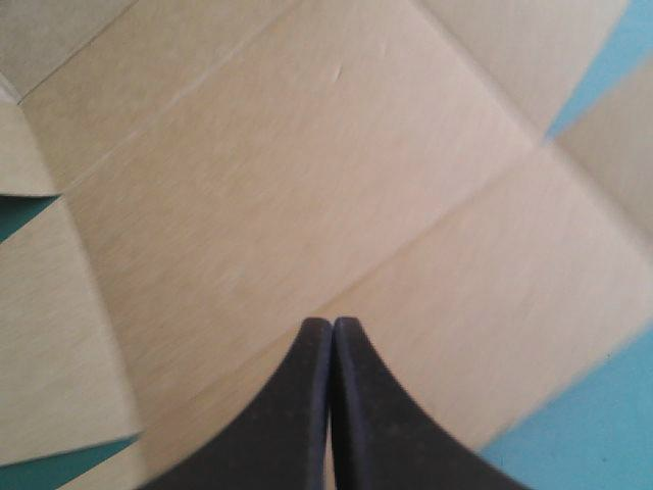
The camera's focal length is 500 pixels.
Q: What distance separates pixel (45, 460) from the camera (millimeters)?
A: 288mm
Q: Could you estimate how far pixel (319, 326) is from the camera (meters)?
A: 0.113m
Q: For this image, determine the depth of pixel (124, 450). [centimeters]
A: 28.8cm
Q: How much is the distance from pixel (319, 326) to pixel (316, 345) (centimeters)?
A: 1.1cm
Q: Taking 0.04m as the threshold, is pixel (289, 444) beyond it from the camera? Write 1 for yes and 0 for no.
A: 1
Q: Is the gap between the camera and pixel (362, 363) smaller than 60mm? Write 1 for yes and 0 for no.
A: 0
